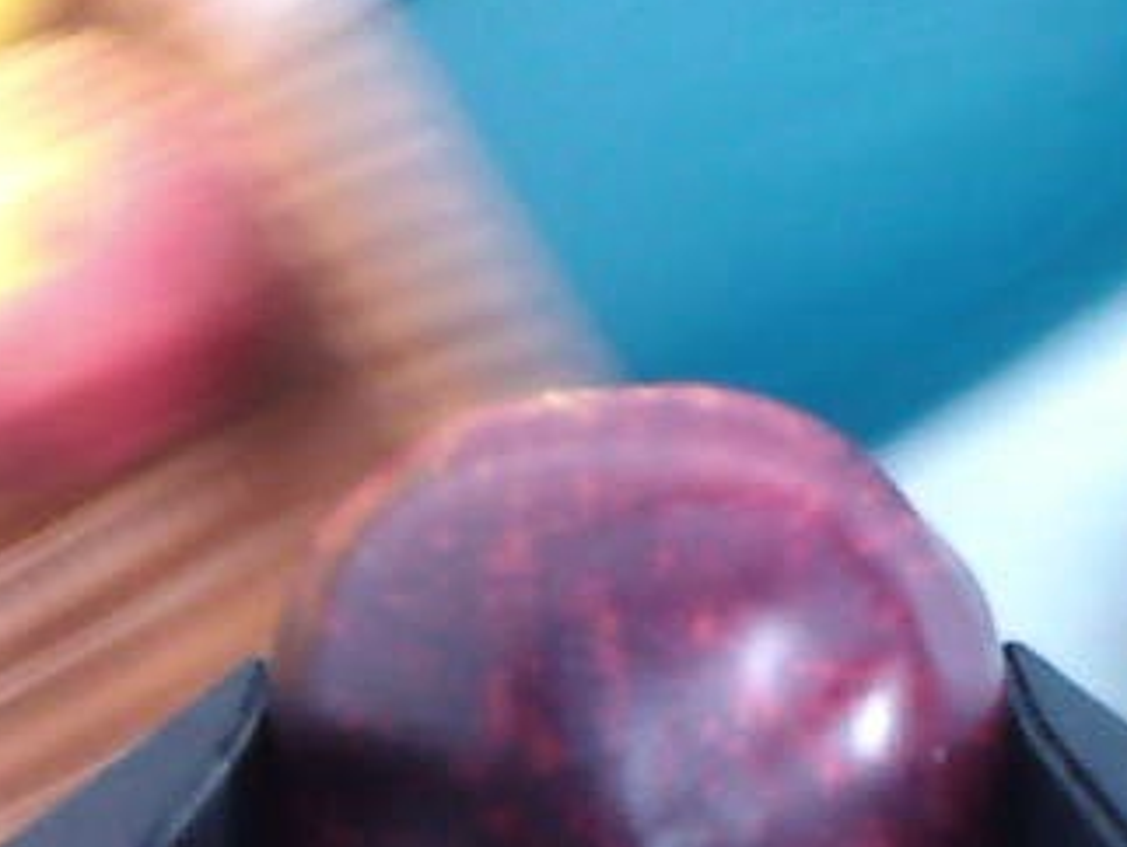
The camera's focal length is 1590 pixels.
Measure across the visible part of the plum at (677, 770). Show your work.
Physical span ≈ 5.0 cm
Edge pixels: (260, 770), (1002, 770)
Apparent span = 1002 − 260 = 742 px
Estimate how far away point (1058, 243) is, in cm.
36.1
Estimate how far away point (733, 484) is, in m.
0.11
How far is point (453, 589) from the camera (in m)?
0.10
